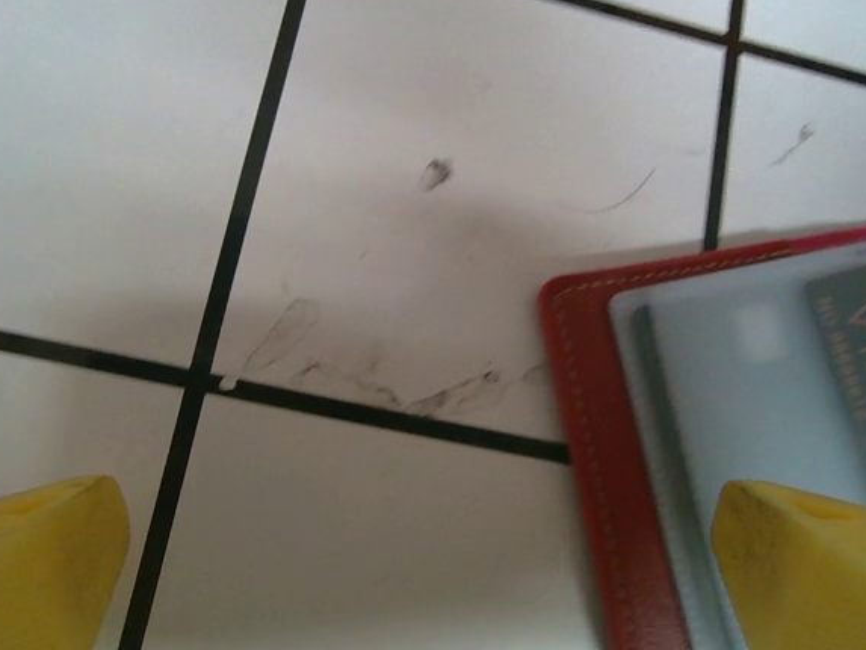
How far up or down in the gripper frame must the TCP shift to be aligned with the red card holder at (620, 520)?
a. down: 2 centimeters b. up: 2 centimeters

a. down: 2 centimeters

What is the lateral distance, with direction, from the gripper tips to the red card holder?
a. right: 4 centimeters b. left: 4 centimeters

a. right: 4 centimeters

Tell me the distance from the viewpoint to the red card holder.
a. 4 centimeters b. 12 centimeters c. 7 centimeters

b. 12 centimeters

